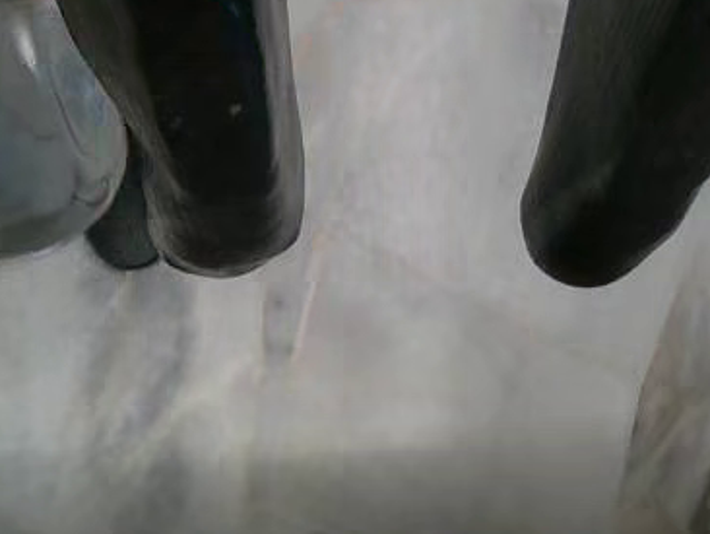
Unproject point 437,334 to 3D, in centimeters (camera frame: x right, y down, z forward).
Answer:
(7.0, 5.8, 65.6)

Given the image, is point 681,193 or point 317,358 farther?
point 317,358

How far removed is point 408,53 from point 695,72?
2.022ft

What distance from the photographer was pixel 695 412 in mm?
713

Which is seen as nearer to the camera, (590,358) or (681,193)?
(681,193)

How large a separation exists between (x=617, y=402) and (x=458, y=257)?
0.655ft

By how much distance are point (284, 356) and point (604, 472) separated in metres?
0.31

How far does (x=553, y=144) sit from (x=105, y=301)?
0.56m

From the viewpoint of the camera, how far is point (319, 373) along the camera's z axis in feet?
2.08

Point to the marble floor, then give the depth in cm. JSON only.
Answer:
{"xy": [365, 428], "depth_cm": 64.1}

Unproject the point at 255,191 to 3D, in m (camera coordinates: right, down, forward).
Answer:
(-0.010, -0.008, 0.079)

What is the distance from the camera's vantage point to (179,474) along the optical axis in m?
0.61

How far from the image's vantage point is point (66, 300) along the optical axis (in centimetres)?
59.5

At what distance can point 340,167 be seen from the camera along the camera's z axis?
642 mm

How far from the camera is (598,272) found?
96 mm

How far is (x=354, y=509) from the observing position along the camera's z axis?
2.089ft

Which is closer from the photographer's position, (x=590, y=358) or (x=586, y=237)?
(x=586, y=237)

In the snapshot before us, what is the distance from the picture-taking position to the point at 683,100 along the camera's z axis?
65 mm
